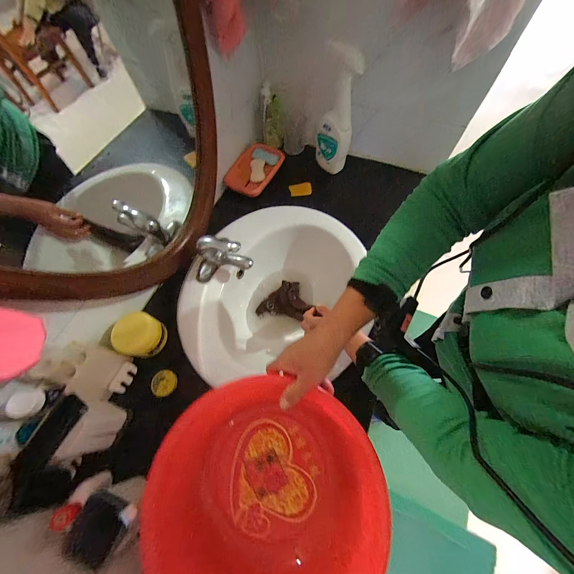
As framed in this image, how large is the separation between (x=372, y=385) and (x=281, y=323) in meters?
0.341

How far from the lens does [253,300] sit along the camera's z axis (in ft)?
2.228

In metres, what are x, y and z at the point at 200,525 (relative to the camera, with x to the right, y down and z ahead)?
(-0.117, 0.324, 0.332)

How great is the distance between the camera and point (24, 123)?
71.4 cm

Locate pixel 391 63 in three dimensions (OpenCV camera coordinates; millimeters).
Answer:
(232, -495, 544)

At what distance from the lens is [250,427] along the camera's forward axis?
39.7 centimetres

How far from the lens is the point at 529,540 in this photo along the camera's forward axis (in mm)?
186

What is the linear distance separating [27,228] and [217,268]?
543 mm

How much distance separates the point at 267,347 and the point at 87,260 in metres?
0.652

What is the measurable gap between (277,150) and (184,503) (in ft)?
2.638

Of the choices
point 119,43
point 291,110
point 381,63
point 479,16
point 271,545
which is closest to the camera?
point 271,545

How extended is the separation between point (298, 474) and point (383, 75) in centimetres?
82.5

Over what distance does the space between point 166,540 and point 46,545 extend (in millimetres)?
184

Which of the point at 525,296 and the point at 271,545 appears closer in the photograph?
the point at 525,296

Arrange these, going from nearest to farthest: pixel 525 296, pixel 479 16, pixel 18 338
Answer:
pixel 525 296 < pixel 18 338 < pixel 479 16

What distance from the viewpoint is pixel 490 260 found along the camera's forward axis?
245 millimetres

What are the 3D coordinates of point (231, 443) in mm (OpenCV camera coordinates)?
(-88, 246, 387)

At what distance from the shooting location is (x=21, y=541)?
32.3cm

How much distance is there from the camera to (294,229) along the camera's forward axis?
64.2 cm

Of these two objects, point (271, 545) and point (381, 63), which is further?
point (381, 63)

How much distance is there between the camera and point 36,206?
640 mm

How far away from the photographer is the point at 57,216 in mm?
668

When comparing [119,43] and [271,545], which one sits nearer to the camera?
[271,545]
